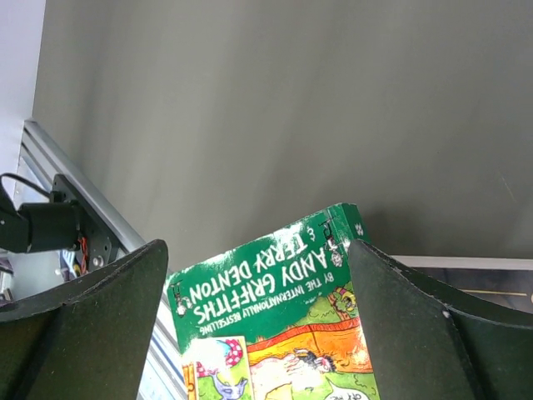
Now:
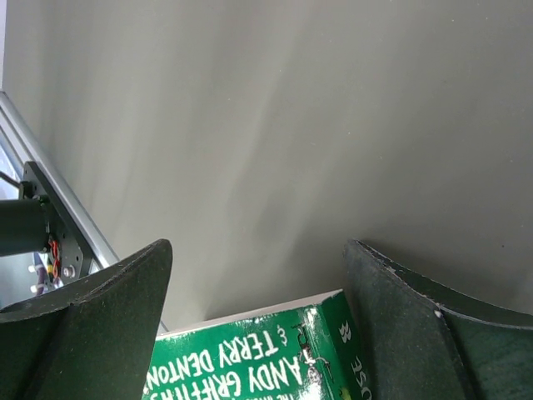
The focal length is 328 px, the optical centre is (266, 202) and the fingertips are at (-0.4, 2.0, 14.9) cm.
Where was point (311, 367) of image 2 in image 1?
[334, 252]
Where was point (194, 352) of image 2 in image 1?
[234, 266]
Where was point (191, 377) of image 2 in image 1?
[231, 286]
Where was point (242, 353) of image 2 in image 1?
[277, 257]
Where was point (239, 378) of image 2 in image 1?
[273, 278]
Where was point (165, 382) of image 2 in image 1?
[207, 296]
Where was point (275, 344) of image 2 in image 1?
[305, 242]
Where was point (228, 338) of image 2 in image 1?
[265, 248]
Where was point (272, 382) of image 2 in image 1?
[302, 273]
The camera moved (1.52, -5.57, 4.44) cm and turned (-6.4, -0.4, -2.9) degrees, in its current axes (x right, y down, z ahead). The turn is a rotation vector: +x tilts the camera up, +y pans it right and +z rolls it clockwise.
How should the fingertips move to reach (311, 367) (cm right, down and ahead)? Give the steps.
Match in image 1: (334, 252)
Lens distortion: small
With the camera's turn undone = (334, 252) rotated by (6.4, 0.4, 2.9) degrees = (334, 218)
Disparity in y = 218 − 367 = -149 px
Pixels from centre = 218 − 202 = 16 px
Depth = (focal length × move down − pixels from centre × move ahead) ÷ disparity = (328 × (-5.57) − 16 × 4.44) ÷ (-149) = (-1826.96 − 71.04) ÷ (-149) = -1898 ÷ (-149) = 12.7 cm
Right of the camera = (x − centre x) × depth ÷ focal length = (311 − 266) × 12.7 ÷ 328 = 1.7 cm
Down from the camera = (y − centre y) × depth ÷ focal length = (367 − 202) × 12.7 ÷ 328 = 6.4 cm
Offset = (right, down, depth) − fingertips = (1.7, 6.4, 12.7) − (-0.4, 2.0, 14.9) = (2.1, 4.4, -2.2) cm
Between the fingers? maybe
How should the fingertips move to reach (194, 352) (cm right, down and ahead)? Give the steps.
Match in image 1: (234, 266)
Lens distortion: small
With the camera's turn undone = (234, 266) rotated by (6.4, 0.4, 2.9) degrees = (235, 227)
Disparity in y = 227 − 352 = -125 px
Pixels from centre = 227 − 202 = 25 px
Depth = (focal length × move down − pixels from centre × move ahead) ÷ disparity = (328 × (-5.57) − 25 × 4.44) ÷ (-125) = (-1826.96 − 111) ÷ (-125) = -1937.96 ÷ (-125) = 15.5 cm
Right of the camera = (x − centre x) × depth ÷ focal length = (194 − 266) × 15.5 ÷ 328 = -3.4 cm
Down from the camera = (y − centre y) × depth ÷ focal length = (352 − 202) × 15.5 ÷ 328 = 7.1 cm
Offset = (right, down, depth) − fingertips = (-3.4, 7.1, 15.5) − (-0.4, 2.0, 14.9) = (-3.0, 5.1, 0.6) cm
Between the fingers? no
